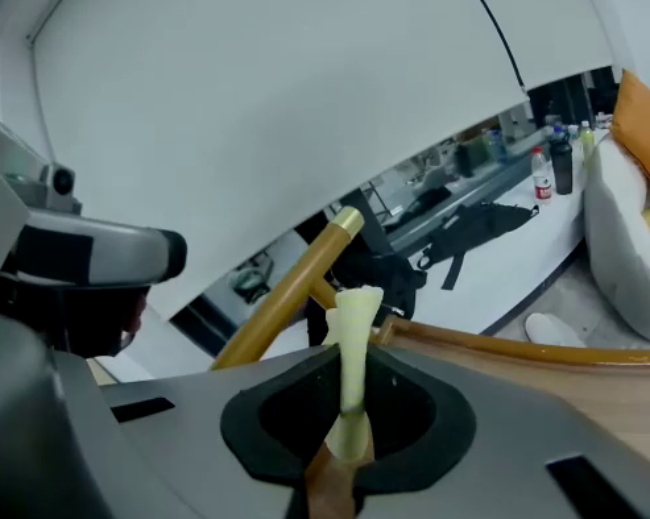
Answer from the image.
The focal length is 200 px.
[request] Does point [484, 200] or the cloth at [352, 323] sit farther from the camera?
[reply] Looks like point [484, 200].
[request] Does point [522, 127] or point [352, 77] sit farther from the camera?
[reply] Looks like point [522, 127].
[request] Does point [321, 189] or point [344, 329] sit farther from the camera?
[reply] Looks like point [321, 189].
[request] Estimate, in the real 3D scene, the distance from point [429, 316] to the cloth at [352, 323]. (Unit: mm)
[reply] Straight line: 503 mm.
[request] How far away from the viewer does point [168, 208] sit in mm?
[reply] Somewhere near 531 mm.
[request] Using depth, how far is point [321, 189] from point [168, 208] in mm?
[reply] 474 mm or so.
